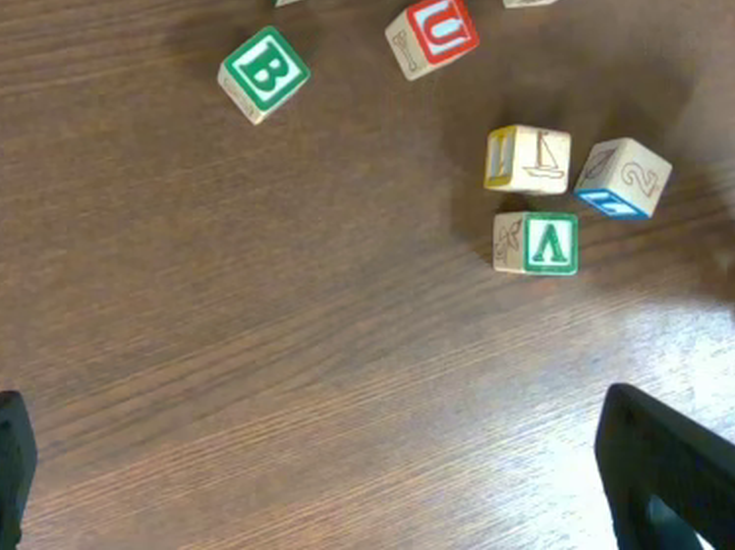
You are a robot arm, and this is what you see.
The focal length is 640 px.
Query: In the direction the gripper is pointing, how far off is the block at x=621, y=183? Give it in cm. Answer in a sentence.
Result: Moving straight along its axis, the tool tip reaches the level of the block at x=621, y=183 after 22.3 centimeters.
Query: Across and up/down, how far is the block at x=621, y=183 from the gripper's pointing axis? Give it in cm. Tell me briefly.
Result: Shift 15.3 centimeters right and 6.3 centimeters down.
